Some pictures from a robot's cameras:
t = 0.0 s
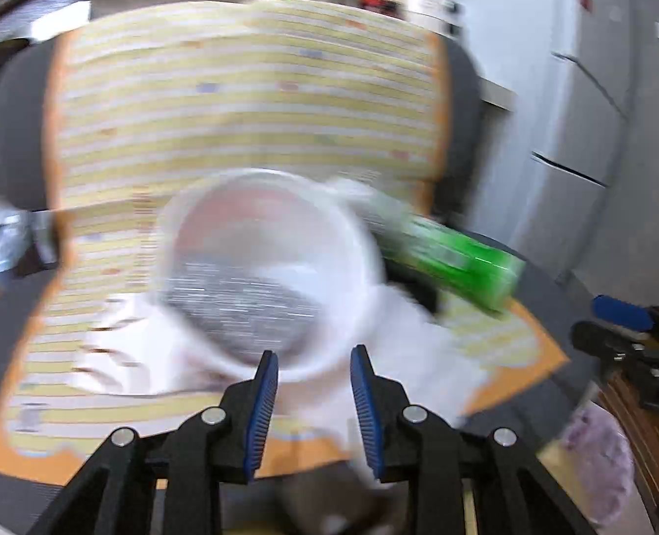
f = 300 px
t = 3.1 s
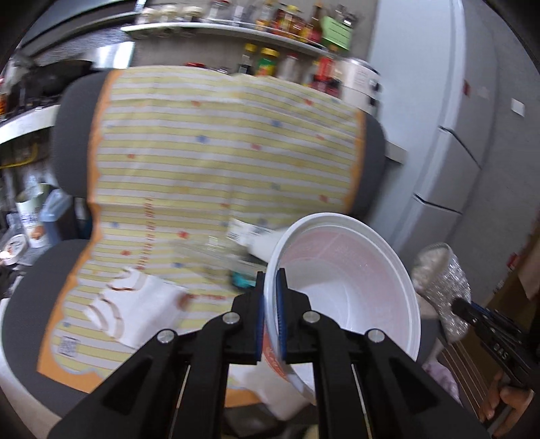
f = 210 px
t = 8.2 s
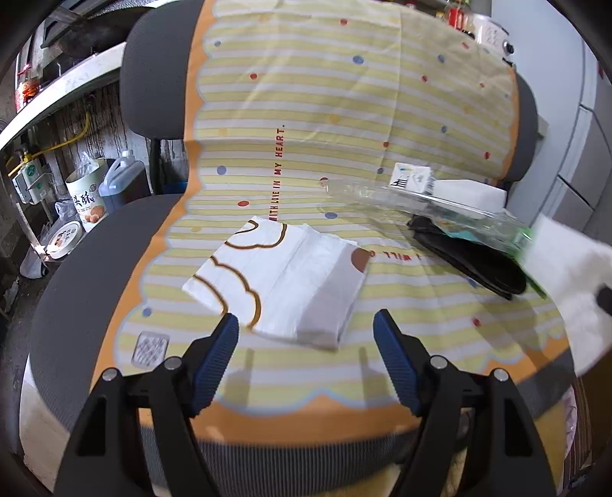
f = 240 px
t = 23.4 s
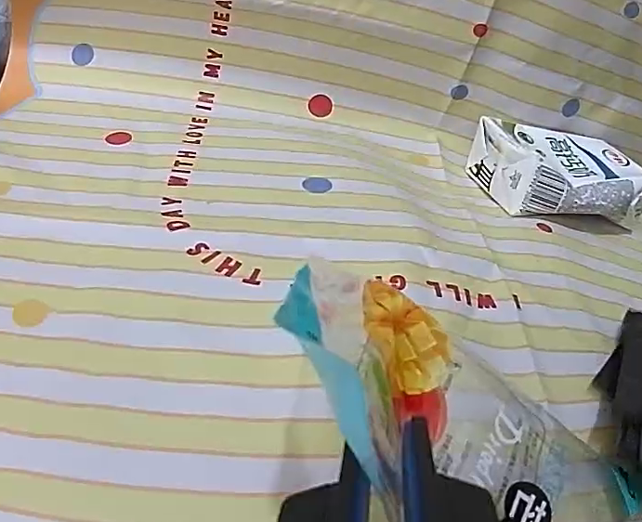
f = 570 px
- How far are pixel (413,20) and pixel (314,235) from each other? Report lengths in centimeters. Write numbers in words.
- Sixteen centimetres
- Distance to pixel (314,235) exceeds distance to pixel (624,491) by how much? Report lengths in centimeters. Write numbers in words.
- Eight centimetres
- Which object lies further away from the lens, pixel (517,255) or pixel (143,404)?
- Pixel (517,255)
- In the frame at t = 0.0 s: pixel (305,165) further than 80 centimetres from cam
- No
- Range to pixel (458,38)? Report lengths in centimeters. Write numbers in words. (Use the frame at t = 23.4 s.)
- Thirty-two centimetres
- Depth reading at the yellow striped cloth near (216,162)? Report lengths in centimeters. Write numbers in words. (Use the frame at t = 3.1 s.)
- Thirty-five centimetres
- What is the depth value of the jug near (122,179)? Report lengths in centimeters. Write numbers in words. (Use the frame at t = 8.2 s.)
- Fifty-six centimetres
